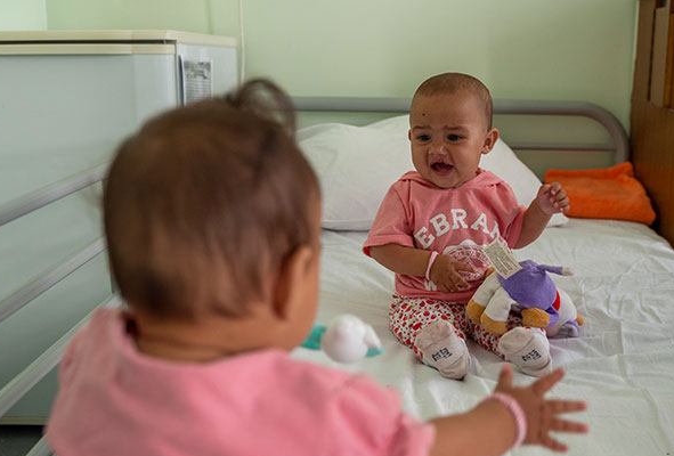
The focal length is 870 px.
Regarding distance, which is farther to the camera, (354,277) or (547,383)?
(354,277)

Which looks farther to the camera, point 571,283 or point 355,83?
point 355,83

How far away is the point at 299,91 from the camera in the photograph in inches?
114

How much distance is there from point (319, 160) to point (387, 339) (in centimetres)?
92

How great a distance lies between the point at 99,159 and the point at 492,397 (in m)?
1.53

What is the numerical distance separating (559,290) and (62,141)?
1243 millimetres

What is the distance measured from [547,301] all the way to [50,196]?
86cm

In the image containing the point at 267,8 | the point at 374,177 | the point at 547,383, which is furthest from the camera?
the point at 267,8

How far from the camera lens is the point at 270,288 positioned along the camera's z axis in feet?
2.47

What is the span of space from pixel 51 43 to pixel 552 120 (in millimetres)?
1571

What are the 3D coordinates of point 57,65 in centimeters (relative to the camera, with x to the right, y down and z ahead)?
(-67, -39, 215)

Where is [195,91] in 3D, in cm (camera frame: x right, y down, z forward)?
(-36, -35, 229)

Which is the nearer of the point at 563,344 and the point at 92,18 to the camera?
the point at 563,344

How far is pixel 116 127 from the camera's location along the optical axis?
84.9 inches

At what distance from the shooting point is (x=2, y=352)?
227 centimetres

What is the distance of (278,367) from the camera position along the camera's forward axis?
2.40ft

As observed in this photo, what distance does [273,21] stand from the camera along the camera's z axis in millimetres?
2850

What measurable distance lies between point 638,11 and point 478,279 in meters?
1.50

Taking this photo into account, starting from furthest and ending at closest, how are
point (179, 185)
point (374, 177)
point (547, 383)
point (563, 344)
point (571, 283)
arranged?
point (374, 177) > point (571, 283) > point (563, 344) > point (547, 383) > point (179, 185)

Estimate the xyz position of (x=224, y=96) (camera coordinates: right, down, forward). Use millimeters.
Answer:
(-106, -124, 836)

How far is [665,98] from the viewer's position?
2.46 meters

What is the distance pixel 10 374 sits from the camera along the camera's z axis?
7.45 ft

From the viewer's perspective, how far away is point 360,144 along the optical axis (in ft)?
8.18
